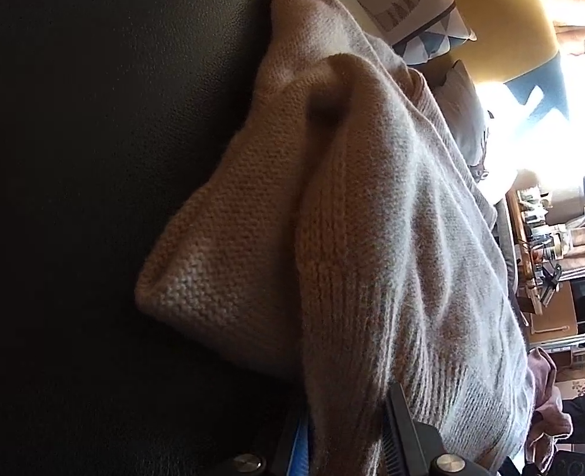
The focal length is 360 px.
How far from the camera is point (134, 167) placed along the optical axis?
4.15 inches

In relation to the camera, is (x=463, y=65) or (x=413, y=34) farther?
(x=463, y=65)

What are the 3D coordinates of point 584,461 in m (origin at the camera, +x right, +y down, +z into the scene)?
(0.448, 0.335, 0.340)

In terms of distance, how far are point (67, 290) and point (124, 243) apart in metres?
0.022

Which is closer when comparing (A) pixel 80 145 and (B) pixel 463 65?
(A) pixel 80 145

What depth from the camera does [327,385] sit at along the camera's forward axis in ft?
0.319

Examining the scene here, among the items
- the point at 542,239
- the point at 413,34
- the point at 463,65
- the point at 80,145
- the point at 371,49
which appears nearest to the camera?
the point at 80,145

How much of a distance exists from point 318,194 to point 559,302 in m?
2.649

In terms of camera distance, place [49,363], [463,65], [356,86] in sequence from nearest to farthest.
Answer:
[49,363] < [356,86] < [463,65]

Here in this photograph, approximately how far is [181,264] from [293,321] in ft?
0.122

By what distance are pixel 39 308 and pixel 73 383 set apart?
20 mm

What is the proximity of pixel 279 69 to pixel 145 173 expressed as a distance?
77mm

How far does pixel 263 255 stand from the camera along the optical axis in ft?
0.334

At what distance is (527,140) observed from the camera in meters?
1.030

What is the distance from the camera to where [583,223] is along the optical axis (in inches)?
60.34

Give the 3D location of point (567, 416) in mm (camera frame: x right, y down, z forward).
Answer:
(691, 433, 635)

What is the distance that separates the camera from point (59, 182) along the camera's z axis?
0.279 ft

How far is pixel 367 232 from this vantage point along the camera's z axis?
10.1 centimetres

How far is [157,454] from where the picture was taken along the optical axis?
0.083 metres

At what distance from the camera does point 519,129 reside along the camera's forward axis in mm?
998

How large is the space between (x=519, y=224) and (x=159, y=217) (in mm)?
1605

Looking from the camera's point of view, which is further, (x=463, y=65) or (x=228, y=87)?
(x=463, y=65)

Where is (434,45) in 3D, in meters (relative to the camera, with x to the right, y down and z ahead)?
(0.308, -0.467, 0.717)
